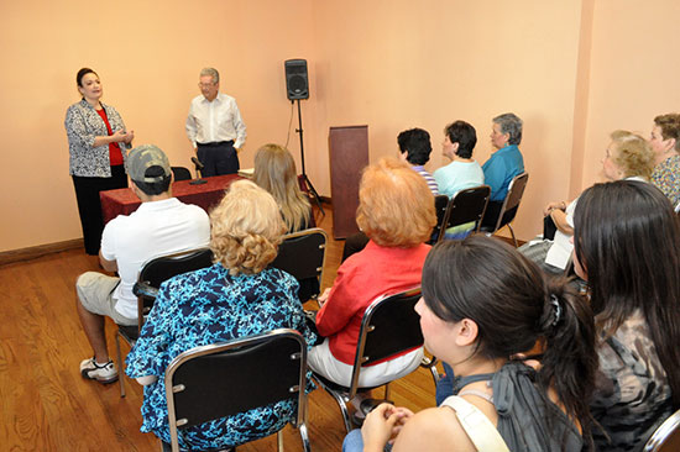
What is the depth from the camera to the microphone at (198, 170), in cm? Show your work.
Opposite edges: (195, 156), (196, 184)
Actual size across the view ≈ 21.2 cm
Apparent size = sqrt((196 - 195)^2 + (184 - 156)^2) = 28 px
Focal length ≈ 500 px
Distance from the camera = focal length * actual size / apparent size = 500 * 21.2 / 28 = 378.6 cm
